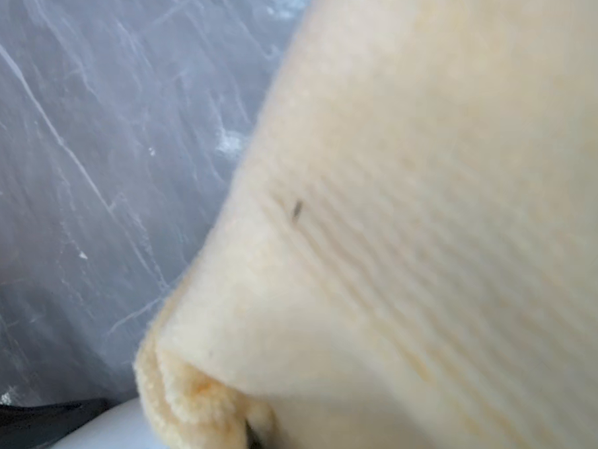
What's the distance from my viewpoint to the point at (x=76, y=439)? Use cm. Reply in plain English.
Close to 12.3cm.
camera to the point at (x=180, y=256) distance pls
Use cm. Reply in plain English.
Depth: 11.6cm.
Find out if the point at (x=73, y=314) is farther than 30cm from the camera
(yes/no)
No.
Quick one: depth of the point at (x=67, y=218)? Use cm. Reply in plain English.
13.4cm, roughly.
dist the point at (x=198, y=16) to the point at (x=44, y=423)? Use cm. Reply in plain English.
Roughly 11.9cm.
Tell me the distance between the point at (x=73, y=314) and the point at (x=76, y=439). Use cm. Reply in plain English.
About 3.9cm apart.
How far back from the lens is the point at (x=131, y=316)? Use cm. Reply in plain English.
I'd estimate 13.1cm.
